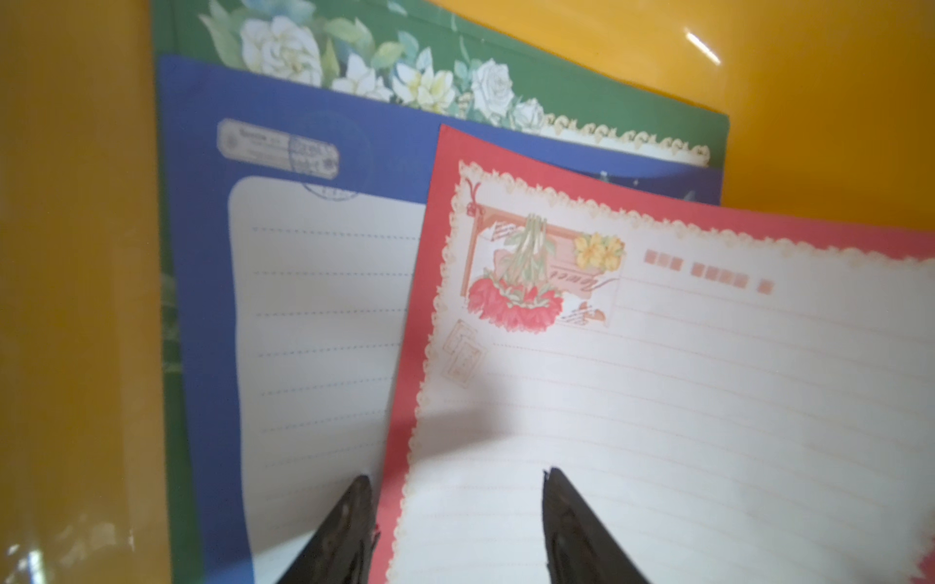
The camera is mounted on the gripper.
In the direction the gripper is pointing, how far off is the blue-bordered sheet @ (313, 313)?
approx. 1.2 centimeters
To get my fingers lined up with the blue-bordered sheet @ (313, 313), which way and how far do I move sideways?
left by 3.8 centimeters
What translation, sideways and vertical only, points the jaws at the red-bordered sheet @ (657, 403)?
right by 6.6 centimeters, then up by 1.0 centimeters
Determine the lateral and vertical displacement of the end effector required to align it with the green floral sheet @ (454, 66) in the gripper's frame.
left by 0.1 centimeters, then up by 10.0 centimeters
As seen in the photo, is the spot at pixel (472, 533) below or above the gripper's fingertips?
below
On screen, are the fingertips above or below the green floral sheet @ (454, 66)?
below
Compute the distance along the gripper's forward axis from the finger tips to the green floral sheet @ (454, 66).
approx. 4.1 centimeters
